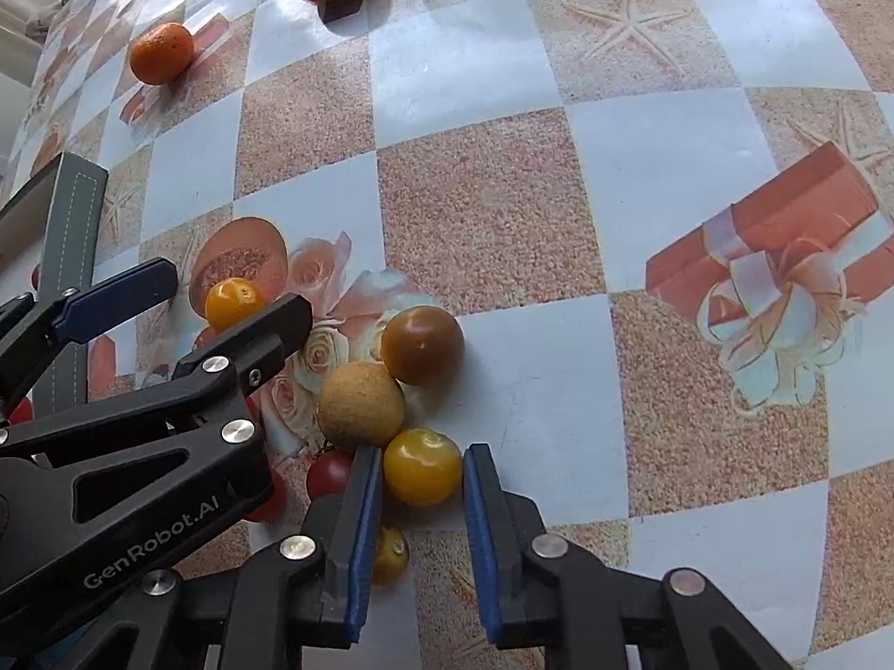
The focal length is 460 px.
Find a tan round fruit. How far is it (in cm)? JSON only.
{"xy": [362, 406], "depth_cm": 12.0}
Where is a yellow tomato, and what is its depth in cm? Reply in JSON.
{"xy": [421, 463], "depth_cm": 11.6}
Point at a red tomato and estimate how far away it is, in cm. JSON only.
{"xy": [328, 474], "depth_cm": 12.6}
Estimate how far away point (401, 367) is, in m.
0.121
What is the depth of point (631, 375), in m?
0.117
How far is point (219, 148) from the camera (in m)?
0.181
